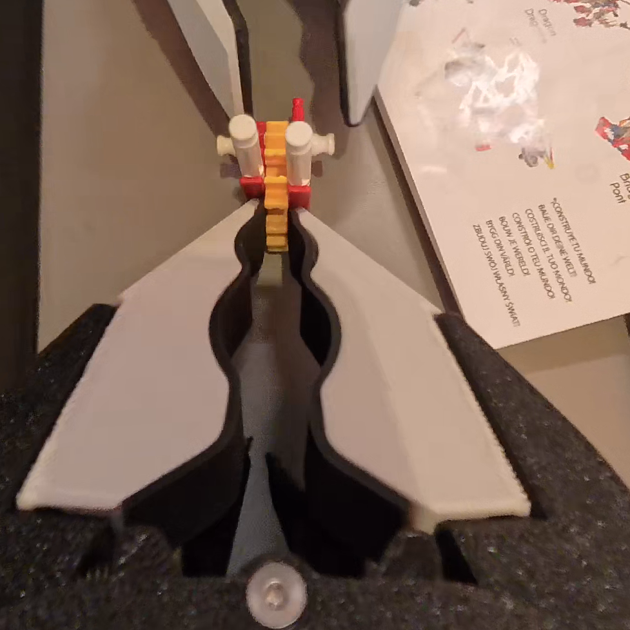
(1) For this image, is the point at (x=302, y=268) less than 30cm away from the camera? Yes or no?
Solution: yes
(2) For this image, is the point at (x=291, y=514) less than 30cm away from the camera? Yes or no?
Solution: yes
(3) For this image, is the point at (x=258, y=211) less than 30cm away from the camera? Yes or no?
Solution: yes
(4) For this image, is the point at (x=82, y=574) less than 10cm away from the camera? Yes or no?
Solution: yes
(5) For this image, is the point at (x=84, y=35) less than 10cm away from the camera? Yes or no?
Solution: no
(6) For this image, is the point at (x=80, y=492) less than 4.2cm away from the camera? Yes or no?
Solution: no
